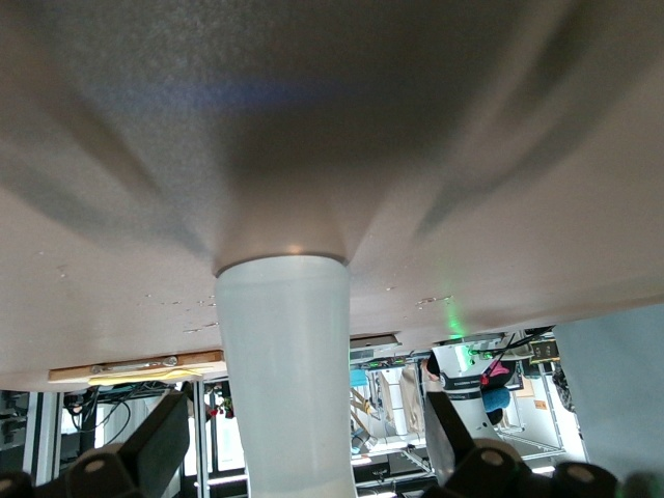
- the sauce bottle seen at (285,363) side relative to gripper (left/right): left
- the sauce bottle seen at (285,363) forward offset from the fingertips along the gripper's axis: 0.017 meters
